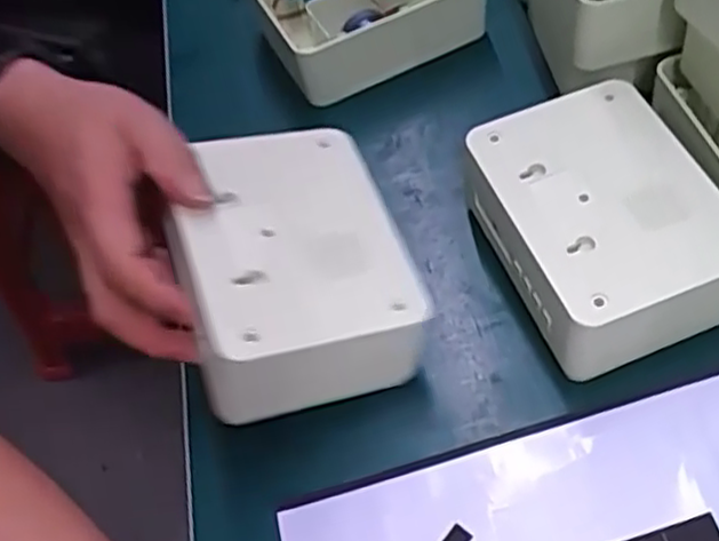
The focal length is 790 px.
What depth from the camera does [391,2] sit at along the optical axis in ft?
1.805

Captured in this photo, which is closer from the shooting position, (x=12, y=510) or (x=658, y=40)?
(x=12, y=510)

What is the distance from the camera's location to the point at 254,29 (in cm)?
57.3

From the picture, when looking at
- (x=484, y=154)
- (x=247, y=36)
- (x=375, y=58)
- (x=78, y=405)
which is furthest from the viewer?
(x=78, y=405)

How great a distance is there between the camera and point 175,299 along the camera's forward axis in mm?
378

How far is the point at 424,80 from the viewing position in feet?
1.798

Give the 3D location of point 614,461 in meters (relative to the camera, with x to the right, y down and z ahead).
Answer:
(0.123, 0.092, 0.373)

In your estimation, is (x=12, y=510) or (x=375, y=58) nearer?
(x=12, y=510)

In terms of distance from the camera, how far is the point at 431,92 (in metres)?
0.547

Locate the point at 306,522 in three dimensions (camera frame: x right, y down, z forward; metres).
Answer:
(-0.025, 0.120, 0.382)

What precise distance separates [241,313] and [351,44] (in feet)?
0.732

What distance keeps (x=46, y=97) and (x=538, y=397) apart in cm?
29.3

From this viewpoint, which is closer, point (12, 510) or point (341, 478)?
point (12, 510)

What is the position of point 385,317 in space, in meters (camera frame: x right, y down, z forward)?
(0.012, 0.022, 0.367)

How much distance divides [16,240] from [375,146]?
2.388ft

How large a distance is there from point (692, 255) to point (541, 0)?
9.40 inches

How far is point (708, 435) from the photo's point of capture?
369mm

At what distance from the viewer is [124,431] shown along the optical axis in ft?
4.178

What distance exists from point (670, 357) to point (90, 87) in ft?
1.090

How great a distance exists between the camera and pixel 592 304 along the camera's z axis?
1.181ft

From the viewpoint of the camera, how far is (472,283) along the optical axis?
440mm

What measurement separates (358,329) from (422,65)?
0.252 meters

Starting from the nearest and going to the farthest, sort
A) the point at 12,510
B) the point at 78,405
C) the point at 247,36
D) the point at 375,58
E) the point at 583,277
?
1. the point at 12,510
2. the point at 583,277
3. the point at 375,58
4. the point at 247,36
5. the point at 78,405
